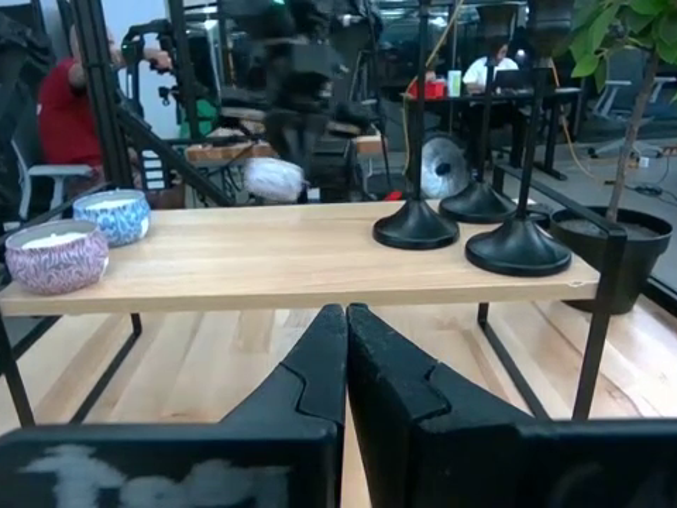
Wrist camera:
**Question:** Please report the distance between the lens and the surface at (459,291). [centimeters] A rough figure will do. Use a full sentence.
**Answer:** The depth of the surface at (459,291) is 29 centimeters.

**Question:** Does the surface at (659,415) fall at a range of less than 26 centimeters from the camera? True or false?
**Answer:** False

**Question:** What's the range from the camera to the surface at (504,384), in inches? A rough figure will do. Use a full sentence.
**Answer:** The distance between the lens and the surface at (504,384) is 17 inches.

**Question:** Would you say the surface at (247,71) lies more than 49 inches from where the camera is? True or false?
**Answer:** False

